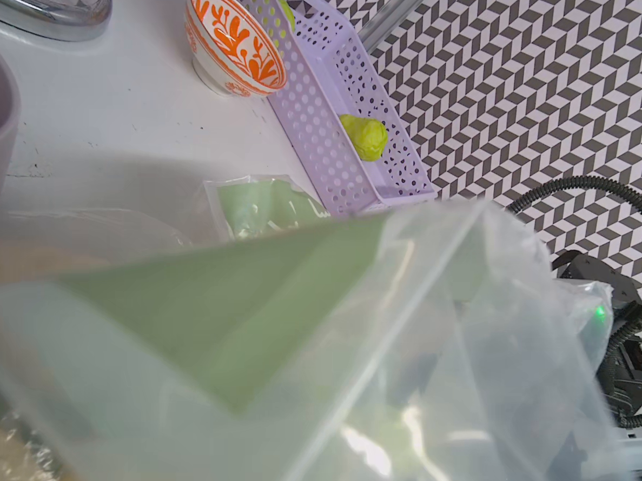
1. camera to the spot at column 516, row 18 distance pls
A: 648 millimetres B: 1762 millimetres C: 1069 millimetres D: 2905 millimetres
A
2. what is distance of the spot at column 156, row 27 to the camera
A: 131 millimetres B: 438 millimetres C: 240 millimetres
B
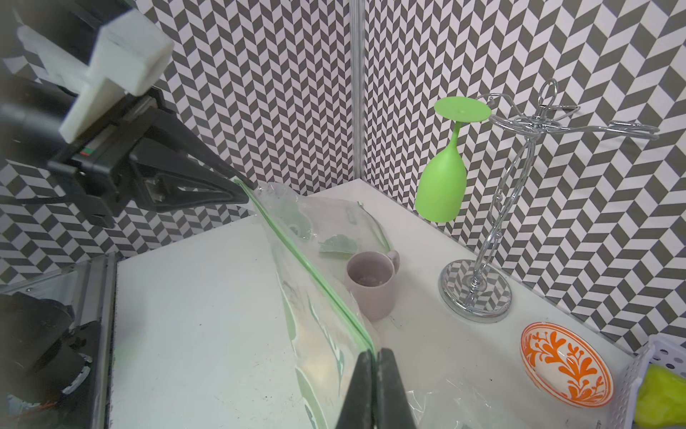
3. camera to the green strip at column 374, row 356 distance pls
A: 142 millimetres B: 48 millimetres C: 82 millimetres D: 28 millimetres
C
4. what is distance of the spot at column 88, row 266 to the camera
A: 975 millimetres B: 548 millimetres
B
